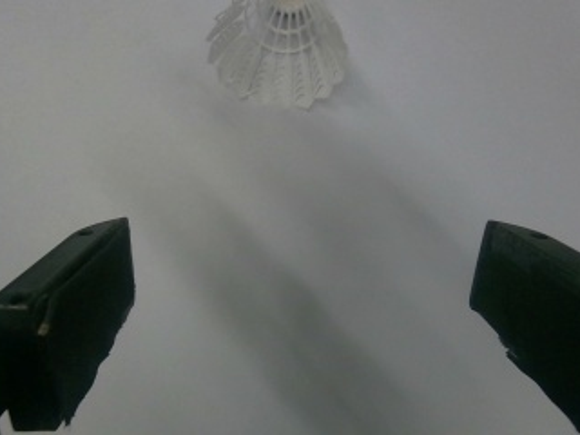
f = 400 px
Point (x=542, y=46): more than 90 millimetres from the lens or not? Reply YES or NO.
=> YES
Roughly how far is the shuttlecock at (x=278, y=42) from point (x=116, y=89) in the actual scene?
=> roughly 91 millimetres
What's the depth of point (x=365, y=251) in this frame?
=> roughly 193 millimetres
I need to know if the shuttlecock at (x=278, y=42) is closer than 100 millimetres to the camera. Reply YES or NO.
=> NO
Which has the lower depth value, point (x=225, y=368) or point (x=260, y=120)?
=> point (x=225, y=368)
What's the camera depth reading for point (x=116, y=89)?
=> roughly 203 millimetres
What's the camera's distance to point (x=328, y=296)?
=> roughly 187 millimetres
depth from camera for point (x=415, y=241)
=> roughly 196 millimetres
